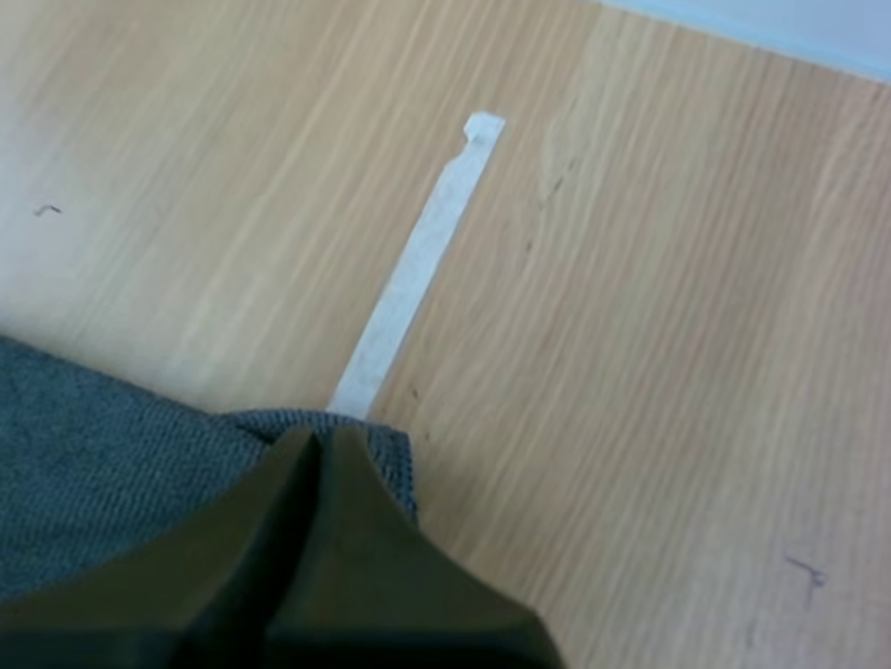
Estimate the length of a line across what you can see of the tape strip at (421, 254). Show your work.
True size ≈ 10.9 cm
Opposite edges: (345, 415), (489, 114)
Size in pixels = sqrt((489 - 345)^2 + (415 - 114)^2) = 334 px
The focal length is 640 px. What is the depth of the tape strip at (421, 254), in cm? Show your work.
Depth = focal length * true size / size in pixels = 640 * 10.9 / 334 = 20.9 cm
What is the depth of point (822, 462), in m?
0.171
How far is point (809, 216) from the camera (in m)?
0.192
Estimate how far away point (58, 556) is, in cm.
16.4
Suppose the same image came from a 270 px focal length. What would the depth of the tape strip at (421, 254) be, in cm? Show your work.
Depth = focal length * true size / size in pixels = 270 * 10.9 / 334 = 8.8 cm
